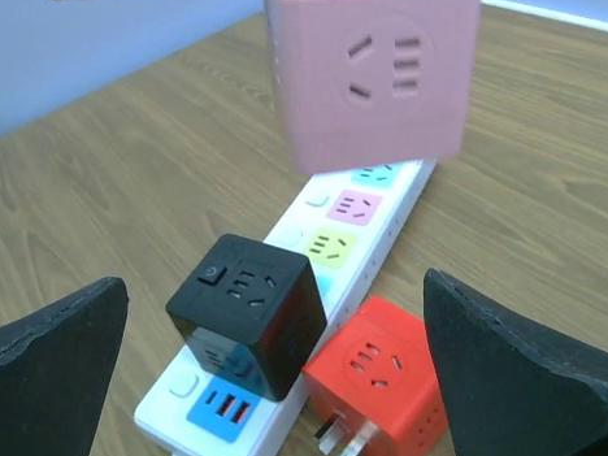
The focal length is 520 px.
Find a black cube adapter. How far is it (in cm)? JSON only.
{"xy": [250, 315], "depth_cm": 24.8}
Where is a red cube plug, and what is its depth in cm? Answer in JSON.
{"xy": [378, 404], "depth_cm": 23.3}
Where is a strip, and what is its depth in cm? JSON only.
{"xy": [373, 207], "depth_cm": 37.0}
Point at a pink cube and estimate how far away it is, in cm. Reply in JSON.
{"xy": [373, 55], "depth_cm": 15.0}
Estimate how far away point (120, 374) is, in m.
0.345
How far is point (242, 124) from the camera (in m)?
0.550
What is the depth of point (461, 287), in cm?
12.6
